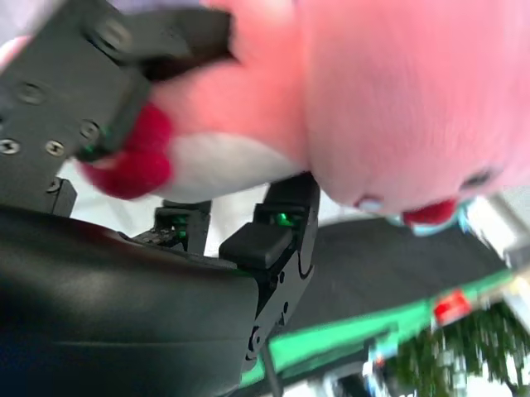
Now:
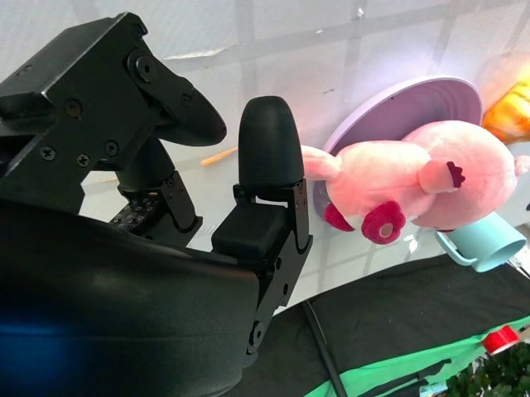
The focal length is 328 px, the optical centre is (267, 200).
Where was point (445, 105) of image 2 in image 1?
out of view
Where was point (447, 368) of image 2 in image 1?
[396, 332]
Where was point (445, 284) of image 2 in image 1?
[398, 246]
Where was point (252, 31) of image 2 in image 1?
out of view
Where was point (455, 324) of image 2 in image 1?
[404, 289]
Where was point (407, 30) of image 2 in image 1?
out of view
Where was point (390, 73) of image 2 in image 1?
out of view
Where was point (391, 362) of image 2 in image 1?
[329, 329]
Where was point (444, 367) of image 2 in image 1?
[392, 331]
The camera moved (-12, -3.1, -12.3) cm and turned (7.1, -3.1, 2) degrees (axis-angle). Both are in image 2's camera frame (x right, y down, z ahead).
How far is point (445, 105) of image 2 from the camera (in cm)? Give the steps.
Same point in image 1: out of view, so can't triangulate
Depth by eye: about 31.8 cm
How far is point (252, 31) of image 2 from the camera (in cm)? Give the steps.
Same point in image 1: out of view, so can't triangulate
Depth by eye: about 22.1 cm
